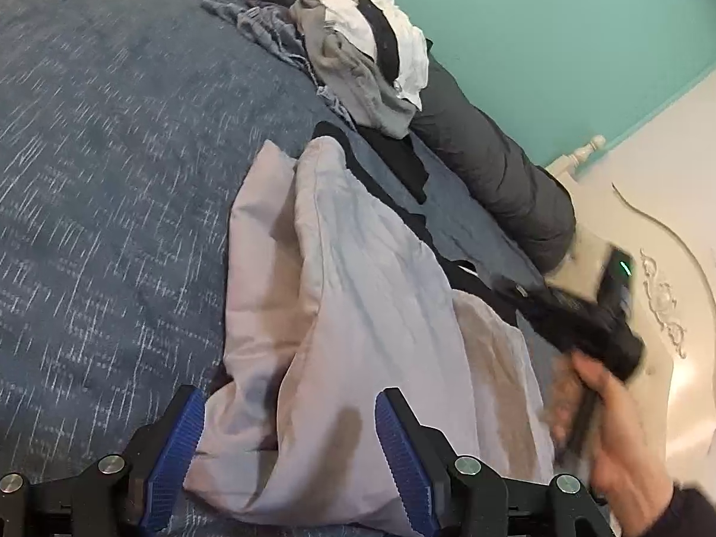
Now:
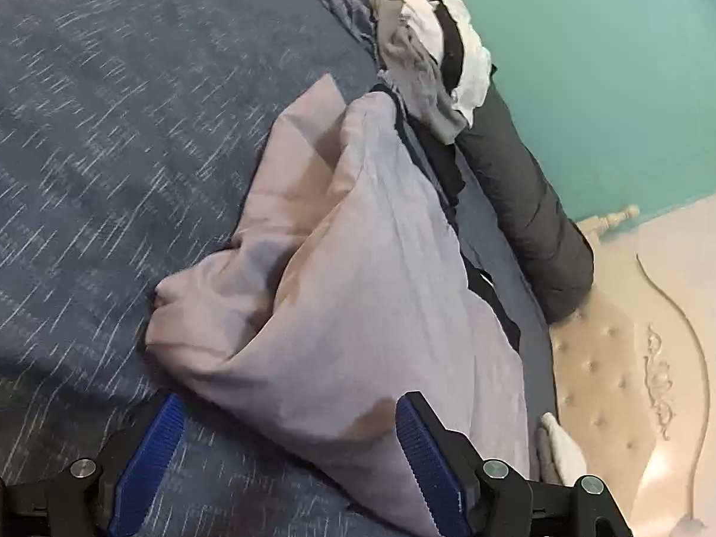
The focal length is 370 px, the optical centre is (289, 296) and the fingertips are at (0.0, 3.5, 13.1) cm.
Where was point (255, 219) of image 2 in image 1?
[239, 339]
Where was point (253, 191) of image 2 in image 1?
[229, 308]
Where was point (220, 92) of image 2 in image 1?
[171, 210]
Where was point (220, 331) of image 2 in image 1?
[241, 474]
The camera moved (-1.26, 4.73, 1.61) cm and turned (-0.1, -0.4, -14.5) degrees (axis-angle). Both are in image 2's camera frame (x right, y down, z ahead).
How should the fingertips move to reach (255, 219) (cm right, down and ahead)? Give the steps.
Match in image 1: (239, 339)
Lens distortion: small
With the camera's turn undone = (239, 339) rotated by (0.1, 0.4, 14.5) degrees = (233, 325)
Parallax in y = 325 - 219 = 106 px
Pixels from centre = 325 - 296 = 29 px
Depth = (focal length * move down - pixels from centre * move ahead) / parallax = (370 * 4.73 - 29 * 1.61) / 106 = (1750.1 - 46.69) / 106 = 1703.41 / 106 = 16.1 cm
Right of the camera = (x - centre x) * depth / focal length = (255 - 289) * 16.1 / 370 = -1.5 cm
Down from the camera = (y - centre y) * depth / focal length = (219 - 296) * 16.1 / 370 = -3.4 cm
Offset = (right, down, depth) - fingertips = (-1.5, -3.4, 16.1) - (0.0, 3.5, 13.1) = (-1.5, -6.9, 3.0) cm
Between the fingers? no
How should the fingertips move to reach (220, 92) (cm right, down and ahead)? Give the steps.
Match in image 1: (171, 210)
Lens distortion: too large to triangulate
Depth: about 17.6 cm
Right of the camera: about -3.7 cm
Down from the camera: about -11.1 cm
Offset = (right, down, depth) - fingertips = (-3.7, -11.1, 17.6) - (0.0, 3.5, 13.1) = (-3.7, -14.6, 4.5) cm
Between the fingers? no
